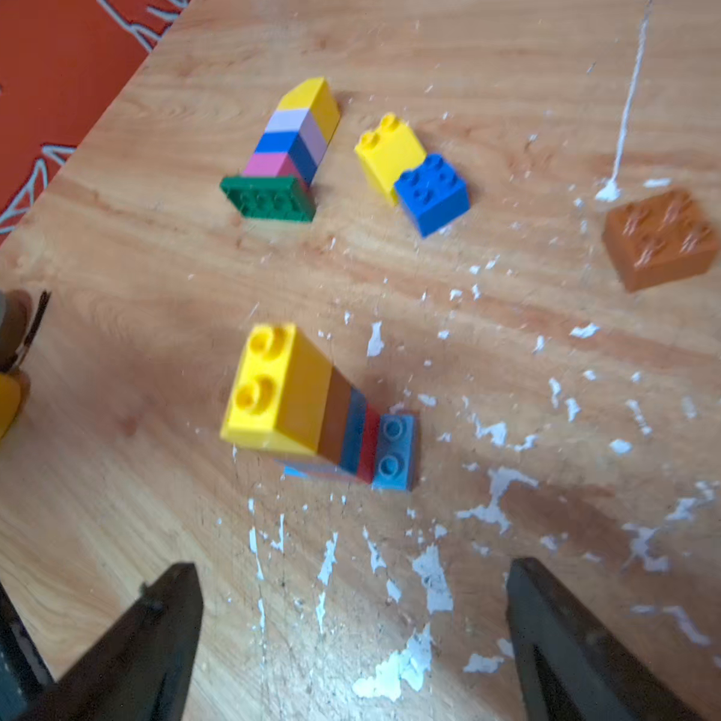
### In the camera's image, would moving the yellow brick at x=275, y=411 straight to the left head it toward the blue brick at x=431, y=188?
no

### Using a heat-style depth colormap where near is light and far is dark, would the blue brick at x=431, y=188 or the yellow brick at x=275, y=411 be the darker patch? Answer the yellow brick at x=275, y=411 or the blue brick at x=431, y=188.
the blue brick

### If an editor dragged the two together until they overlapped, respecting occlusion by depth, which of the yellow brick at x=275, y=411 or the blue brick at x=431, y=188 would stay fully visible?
the yellow brick

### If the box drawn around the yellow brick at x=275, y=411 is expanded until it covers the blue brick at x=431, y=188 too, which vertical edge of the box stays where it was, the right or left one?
left

